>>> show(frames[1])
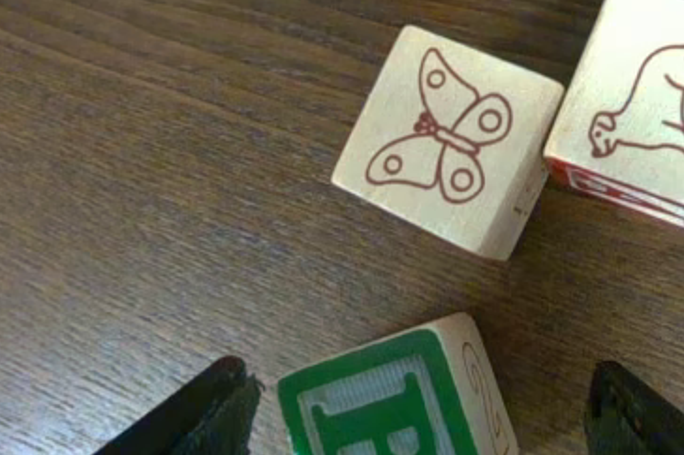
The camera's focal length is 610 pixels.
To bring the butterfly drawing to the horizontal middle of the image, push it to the left.
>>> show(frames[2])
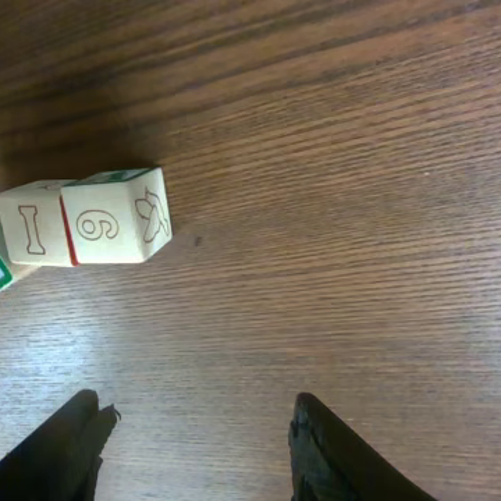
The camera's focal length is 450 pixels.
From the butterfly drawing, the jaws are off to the right as seen in the photo.
